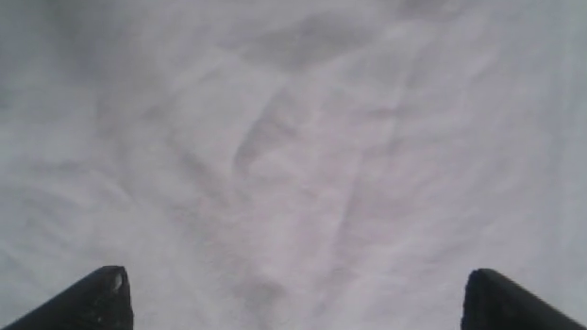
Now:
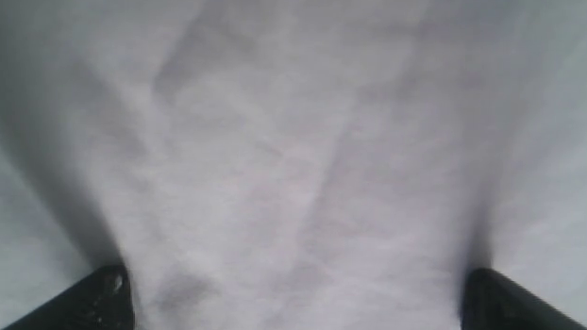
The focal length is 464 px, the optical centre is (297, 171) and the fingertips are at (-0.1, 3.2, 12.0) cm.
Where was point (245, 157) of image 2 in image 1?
[294, 200]
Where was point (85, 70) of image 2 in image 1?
[189, 156]
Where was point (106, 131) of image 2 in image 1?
[204, 194]
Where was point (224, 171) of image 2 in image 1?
[281, 210]
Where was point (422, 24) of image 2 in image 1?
[399, 106]
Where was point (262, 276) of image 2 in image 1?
[310, 278]
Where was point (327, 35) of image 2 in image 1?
[340, 119]
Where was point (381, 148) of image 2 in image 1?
[382, 186]
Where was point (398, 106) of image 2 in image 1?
[390, 158]
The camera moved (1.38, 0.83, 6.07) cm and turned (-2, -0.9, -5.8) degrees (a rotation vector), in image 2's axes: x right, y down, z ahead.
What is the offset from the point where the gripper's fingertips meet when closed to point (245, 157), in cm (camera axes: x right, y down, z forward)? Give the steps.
Match in image 1: (294, 200)
Lens distortion: small
With the camera's turn undone = (294, 200) rotated by (2, 0.9, 5.8) degrees = (299, 184)
Shift in x = 299 - 245 = 54 px
Pixels from centre = 299 - 297 = 2 px
Depth = (focal length · move right - pixels from centre · move ahead) / shift = (464 · 1.38 - 2 · 6.07) / 54 = (640.32 - 12.14) / 54 = 628.18 / 54 = 11.6 cm
Right of the camera = (x - centre x) · depth / focal length = (245 - 297) · 11.6 / 464 = -1.3 cm
Down from the camera = (y - centre y) · depth / focal length = (157 - 171) · 11.6 / 464 = -0.4 cm
Offset = (right, down, depth) - fingertips = (-1.3, -0.4, 11.6) - (-0.1, 3.2, 12.0) = (-1.2, -3.6, -0.4) cm
Would the fingertips close on that exact spot? no
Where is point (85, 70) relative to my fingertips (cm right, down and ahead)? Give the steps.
Match in image 1: (189, 156)
Lens distortion: small
With the camera's turn undone = (189, 156) rotated by (2, 0.9, 5.8) degrees = (199, 129)
Shift in x = 199 - 85 = 114 px
Pixels from centre = 199 - 297 = -98 px
Depth = (focal length · move right - pixels from centre · move ahead) / shift = (464 · 1.38 - (-98) · 6.07) / 114 = (640.32 - (-594.86)) / 114 = 1235.18 / 114 = 10.8 cm
Right of the camera = (x - centre x) · depth / focal length = (85 - 297) · 10.8 / 464 = -4.9 cm
Down from the camera = (y - centre y) · depth / focal length = (70 - 171) · 10.8 / 464 = -2.4 cm
Offset = (right, down, depth) - fingertips = (-4.9, -2.4, 10.8) - (-0.1, 3.2, 12.0) = (-4.8, -5.6, -1.2) cm
Would the fingertips close on that exact spot? no
